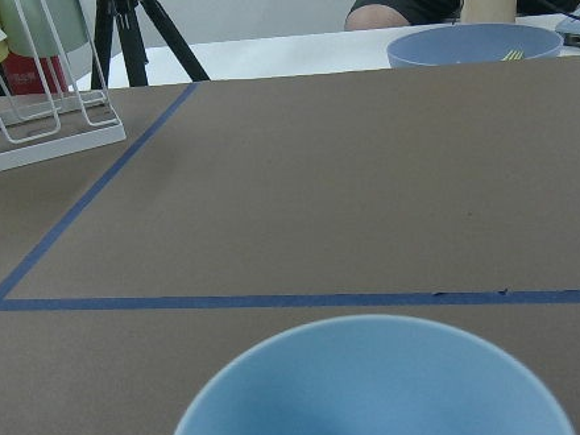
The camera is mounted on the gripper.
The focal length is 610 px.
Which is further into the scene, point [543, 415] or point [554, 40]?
Point [554, 40]

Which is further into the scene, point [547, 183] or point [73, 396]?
Point [547, 183]

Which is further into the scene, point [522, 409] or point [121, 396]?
Point [121, 396]

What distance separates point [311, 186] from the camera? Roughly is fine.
413 mm

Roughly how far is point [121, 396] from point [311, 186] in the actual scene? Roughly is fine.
203 mm

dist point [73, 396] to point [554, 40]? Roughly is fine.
653 mm

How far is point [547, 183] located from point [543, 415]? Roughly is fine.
291 mm

